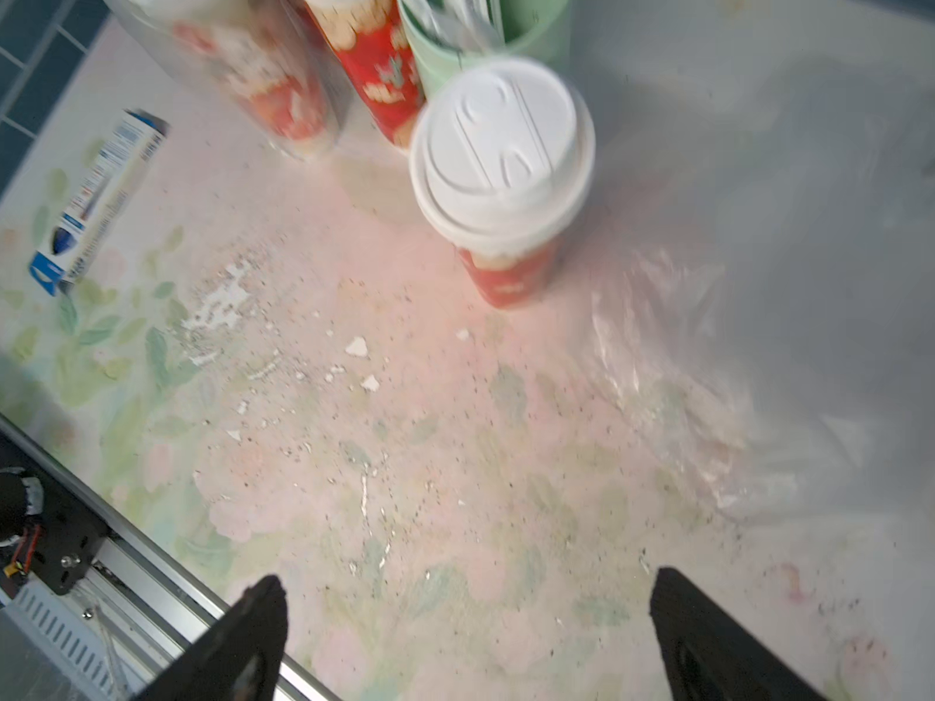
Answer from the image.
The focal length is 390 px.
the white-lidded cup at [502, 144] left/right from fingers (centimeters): right 1.9
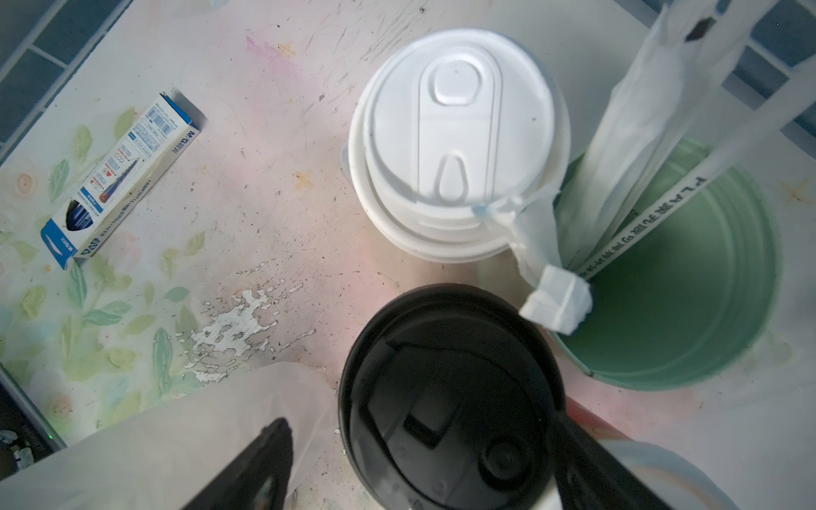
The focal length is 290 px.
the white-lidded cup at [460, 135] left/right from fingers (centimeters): right 1.7
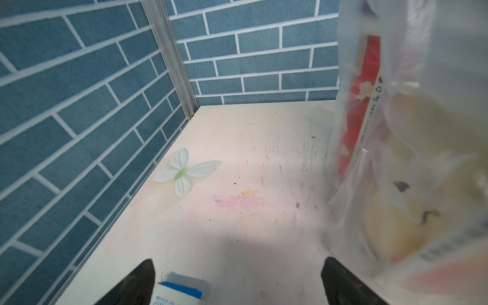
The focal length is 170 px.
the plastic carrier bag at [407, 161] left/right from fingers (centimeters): right 8.2
